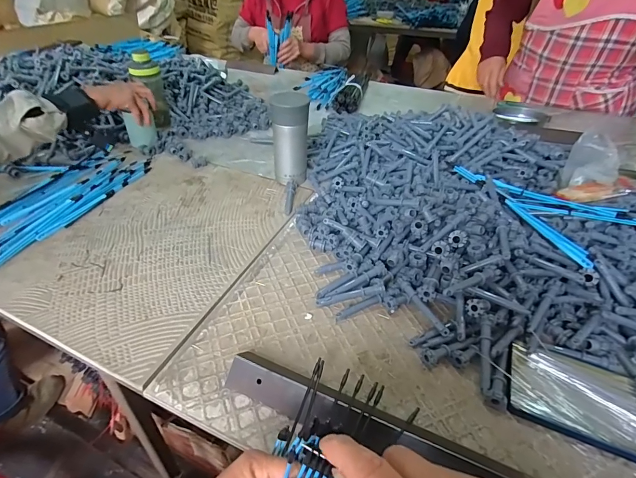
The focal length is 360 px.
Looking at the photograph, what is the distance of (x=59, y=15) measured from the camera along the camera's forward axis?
2116mm

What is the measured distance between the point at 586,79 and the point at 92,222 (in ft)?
4.211

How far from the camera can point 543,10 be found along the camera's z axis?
1.036 metres

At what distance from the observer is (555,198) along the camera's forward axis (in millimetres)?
627

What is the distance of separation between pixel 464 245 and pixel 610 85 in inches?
35.38

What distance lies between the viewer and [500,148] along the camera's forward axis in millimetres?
703

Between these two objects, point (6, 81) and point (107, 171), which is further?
point (6, 81)

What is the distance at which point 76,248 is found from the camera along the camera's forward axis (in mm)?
563

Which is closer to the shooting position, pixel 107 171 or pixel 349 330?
pixel 349 330

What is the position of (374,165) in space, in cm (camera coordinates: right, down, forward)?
(11.3, -15.0, 74.2)

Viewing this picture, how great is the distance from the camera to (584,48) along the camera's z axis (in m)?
0.995

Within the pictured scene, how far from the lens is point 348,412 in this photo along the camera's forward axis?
0.364m

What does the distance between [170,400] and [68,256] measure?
0.315 meters

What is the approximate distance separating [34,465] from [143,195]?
86.6 cm

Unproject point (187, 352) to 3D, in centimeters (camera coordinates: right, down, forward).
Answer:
(-15.8, 13.7, 43.5)

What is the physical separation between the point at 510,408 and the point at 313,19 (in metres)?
1.485

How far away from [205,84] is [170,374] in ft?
2.753

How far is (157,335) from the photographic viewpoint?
0.449 meters

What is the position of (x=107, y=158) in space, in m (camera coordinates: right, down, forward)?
(-0.468, -0.177, 0.779)

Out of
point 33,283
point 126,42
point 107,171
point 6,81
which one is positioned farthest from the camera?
point 126,42

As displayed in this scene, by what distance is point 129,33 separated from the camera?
1.461 meters

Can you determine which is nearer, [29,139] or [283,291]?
[283,291]

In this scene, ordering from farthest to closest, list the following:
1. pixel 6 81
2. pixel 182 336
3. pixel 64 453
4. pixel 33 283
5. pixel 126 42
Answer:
pixel 126 42 > pixel 64 453 > pixel 6 81 > pixel 33 283 > pixel 182 336
